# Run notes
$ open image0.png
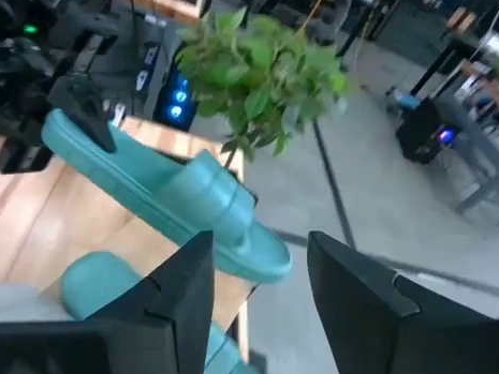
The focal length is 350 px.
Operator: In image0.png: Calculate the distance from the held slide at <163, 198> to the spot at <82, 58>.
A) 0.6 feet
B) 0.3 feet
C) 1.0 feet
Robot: A)
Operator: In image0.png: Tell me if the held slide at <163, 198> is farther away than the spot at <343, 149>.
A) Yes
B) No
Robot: B)
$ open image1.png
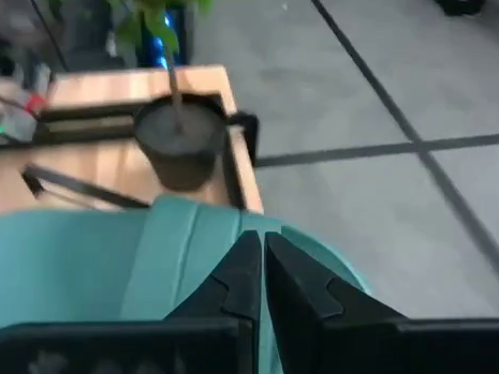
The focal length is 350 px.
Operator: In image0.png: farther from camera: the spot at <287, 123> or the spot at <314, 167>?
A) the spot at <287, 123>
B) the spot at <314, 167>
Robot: B)
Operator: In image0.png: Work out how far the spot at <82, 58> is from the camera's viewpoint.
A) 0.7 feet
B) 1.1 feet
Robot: B)
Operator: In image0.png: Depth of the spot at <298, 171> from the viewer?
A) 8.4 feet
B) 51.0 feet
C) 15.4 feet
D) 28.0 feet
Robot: A)
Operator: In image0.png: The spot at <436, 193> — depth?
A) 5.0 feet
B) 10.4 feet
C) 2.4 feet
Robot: B)
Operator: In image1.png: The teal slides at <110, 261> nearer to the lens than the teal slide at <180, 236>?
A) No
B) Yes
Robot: A)
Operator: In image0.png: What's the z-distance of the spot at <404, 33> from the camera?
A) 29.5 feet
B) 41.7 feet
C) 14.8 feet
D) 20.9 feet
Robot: C)
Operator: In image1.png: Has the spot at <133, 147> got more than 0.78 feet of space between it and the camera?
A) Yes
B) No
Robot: A)
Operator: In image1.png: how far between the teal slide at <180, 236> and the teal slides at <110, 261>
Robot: 0.2 feet
